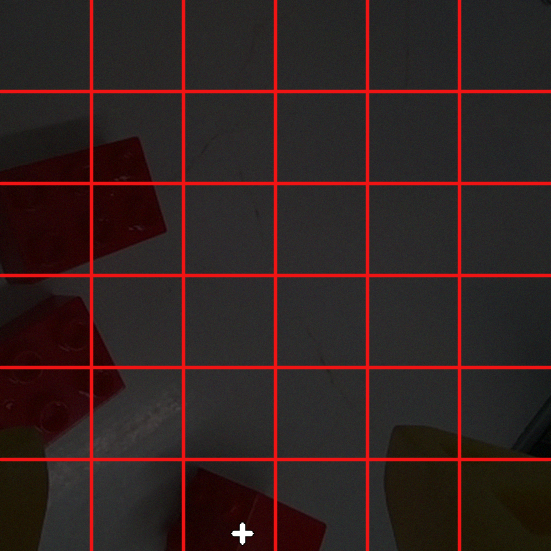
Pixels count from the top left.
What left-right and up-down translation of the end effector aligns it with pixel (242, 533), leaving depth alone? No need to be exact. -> Right by 1 cm / down by 9 cm.
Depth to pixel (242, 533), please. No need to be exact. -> Around 19 cm.
